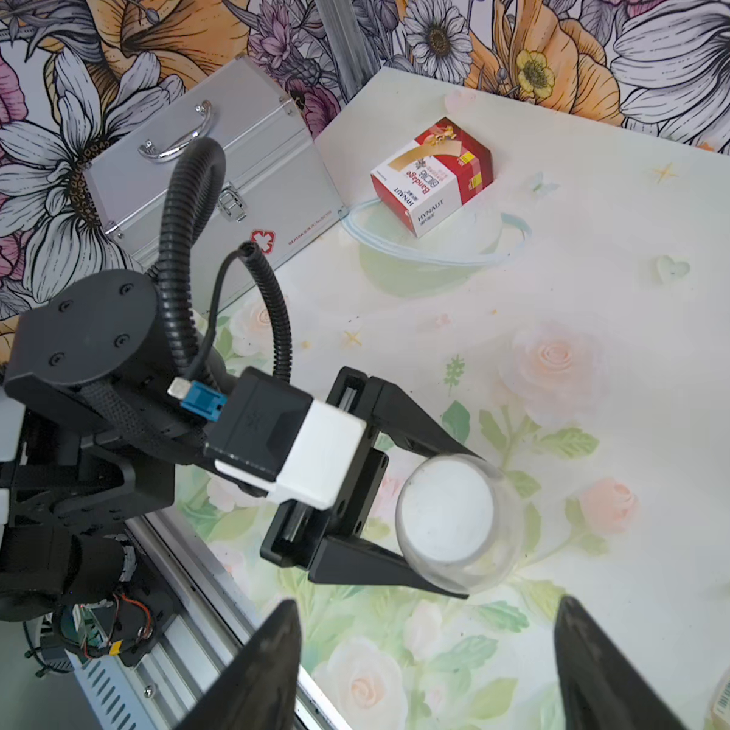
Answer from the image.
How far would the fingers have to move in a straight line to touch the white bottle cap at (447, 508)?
Approx. 6.5 centimetres
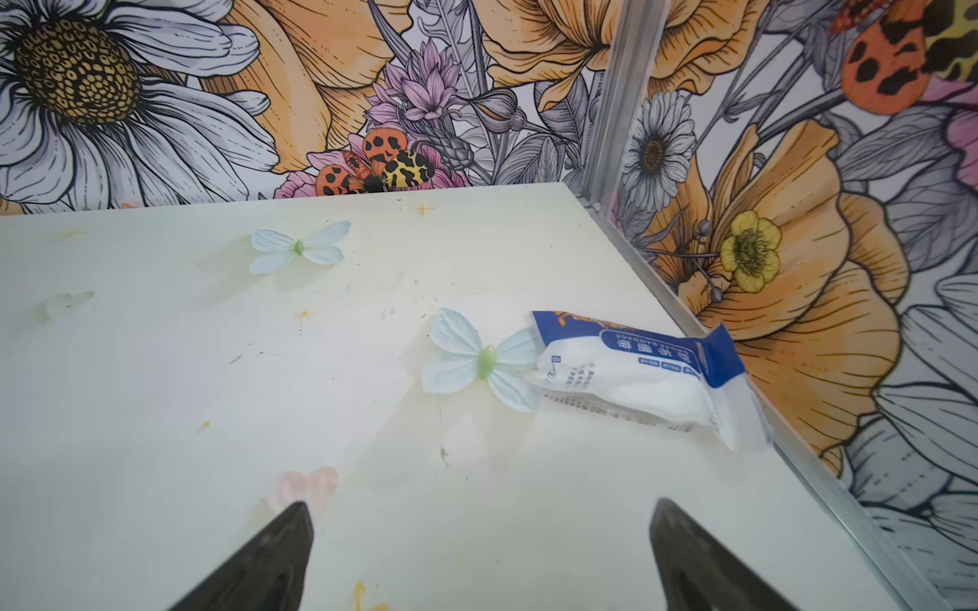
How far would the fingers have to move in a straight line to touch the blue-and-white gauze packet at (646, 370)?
Approx. 14.9 centimetres
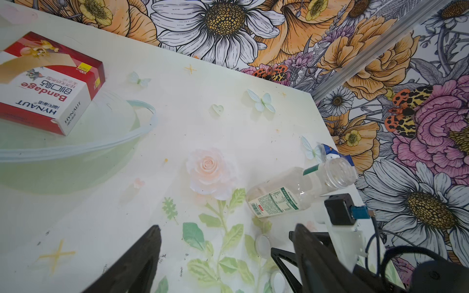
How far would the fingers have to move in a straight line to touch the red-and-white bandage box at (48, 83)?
Approx. 33.5 centimetres
